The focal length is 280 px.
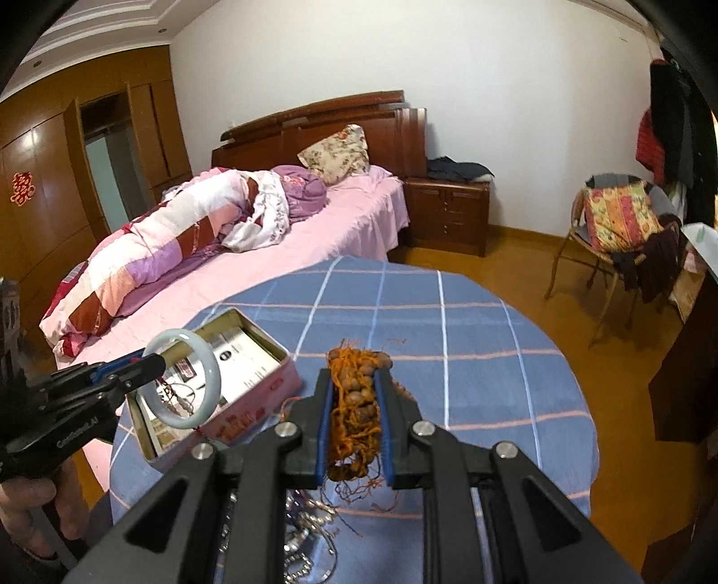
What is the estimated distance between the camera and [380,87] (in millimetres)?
1471

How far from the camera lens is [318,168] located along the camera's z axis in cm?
157.1

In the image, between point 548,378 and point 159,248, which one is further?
point 159,248

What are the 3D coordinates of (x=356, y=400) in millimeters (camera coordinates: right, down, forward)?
(3, 37, 105)

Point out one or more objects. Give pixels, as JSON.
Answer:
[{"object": "tangled chains", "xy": [310, 534]}]

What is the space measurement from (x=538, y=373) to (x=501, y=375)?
0.047 m

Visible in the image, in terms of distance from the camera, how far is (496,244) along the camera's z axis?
1.689m

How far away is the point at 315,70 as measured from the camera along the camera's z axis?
4.975 ft

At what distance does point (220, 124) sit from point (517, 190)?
8.976 ft

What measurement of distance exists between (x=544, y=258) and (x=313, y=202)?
4.934 feet

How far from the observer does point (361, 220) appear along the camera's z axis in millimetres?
1148

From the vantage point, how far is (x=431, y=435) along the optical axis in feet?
0.238

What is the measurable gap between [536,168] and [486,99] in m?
0.581

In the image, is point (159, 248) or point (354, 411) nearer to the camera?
point (354, 411)

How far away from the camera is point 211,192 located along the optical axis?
90.0 cm

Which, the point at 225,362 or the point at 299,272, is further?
the point at 299,272

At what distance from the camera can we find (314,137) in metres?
1.693

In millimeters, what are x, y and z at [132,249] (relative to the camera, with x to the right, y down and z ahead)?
(-796, -211, 759)
